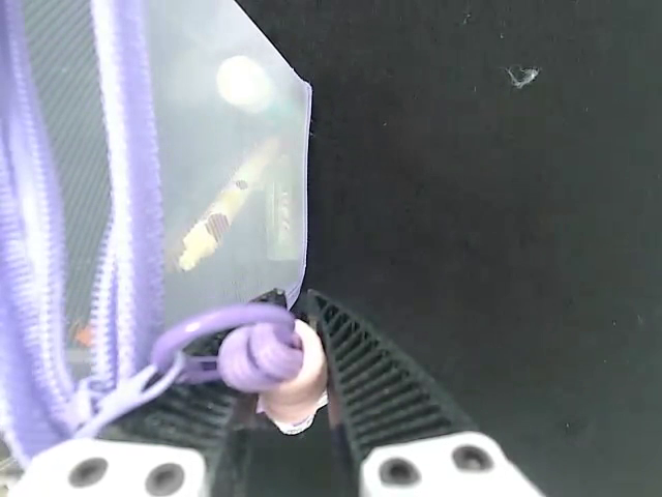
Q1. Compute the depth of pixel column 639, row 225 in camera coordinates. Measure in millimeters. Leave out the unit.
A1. 344

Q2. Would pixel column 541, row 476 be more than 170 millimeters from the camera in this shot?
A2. yes

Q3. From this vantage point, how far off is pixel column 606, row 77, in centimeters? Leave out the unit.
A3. 33.2

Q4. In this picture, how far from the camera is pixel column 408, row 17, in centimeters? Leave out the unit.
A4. 29.9

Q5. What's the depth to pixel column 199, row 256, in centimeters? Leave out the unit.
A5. 26.6

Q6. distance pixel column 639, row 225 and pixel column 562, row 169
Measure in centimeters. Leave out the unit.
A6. 7.7

